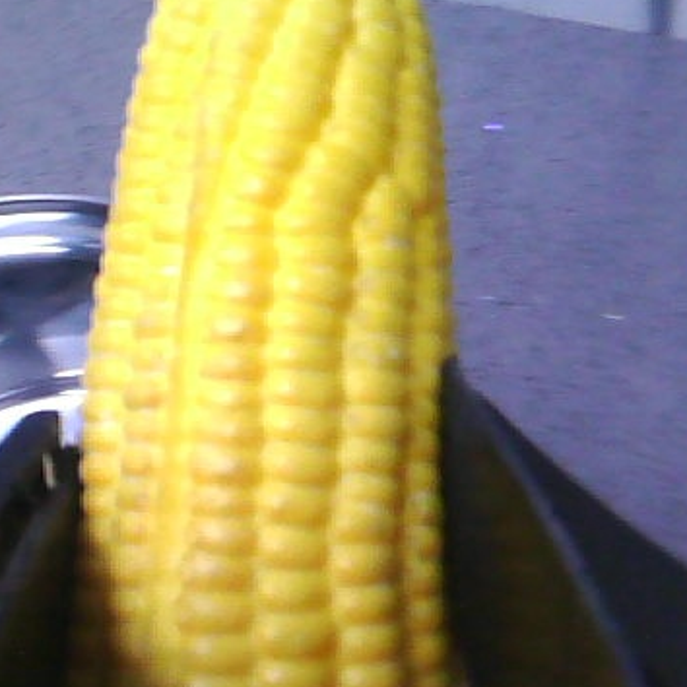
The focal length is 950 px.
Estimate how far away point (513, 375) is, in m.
0.403
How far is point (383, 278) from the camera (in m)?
0.097
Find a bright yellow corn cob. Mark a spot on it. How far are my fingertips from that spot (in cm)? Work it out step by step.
Where the fingertips would meet: pixel (261, 474), depth ≈ 11.7 cm
Bright yellow corn cob: pixel (274, 327), depth ≈ 9.2 cm
Forward = object depth − fingertip depth = 9.2 − 11.7 = -2.5 cm
Right of the fingertips ≈ 0.1 cm
Down from the fingertips ≈ -2.1 cm
Distance = √(forward² + right² + down²) = √((-2.5)² + 0.1² + (-2.1)²) = 3.3 cm
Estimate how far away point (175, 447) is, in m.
0.090
